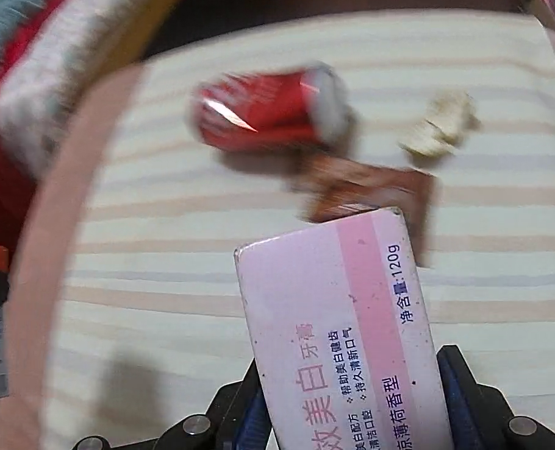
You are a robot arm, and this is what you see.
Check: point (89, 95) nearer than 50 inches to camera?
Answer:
yep
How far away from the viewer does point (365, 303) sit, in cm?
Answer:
Close to 9.1 centimeters.
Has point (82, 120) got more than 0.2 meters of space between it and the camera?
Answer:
yep
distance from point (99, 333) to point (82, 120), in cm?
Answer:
Roughly 30.5 centimeters in a straight line.
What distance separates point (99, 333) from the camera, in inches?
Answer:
Point (99, 333) sits about 11.2 inches away.
